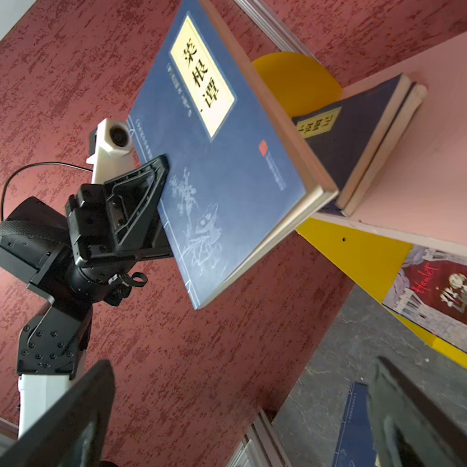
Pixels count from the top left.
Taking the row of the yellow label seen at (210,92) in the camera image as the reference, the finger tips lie below it.
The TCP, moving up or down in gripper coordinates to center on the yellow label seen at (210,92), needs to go 58 millimetres up.
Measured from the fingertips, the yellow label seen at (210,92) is 167 millimetres away.
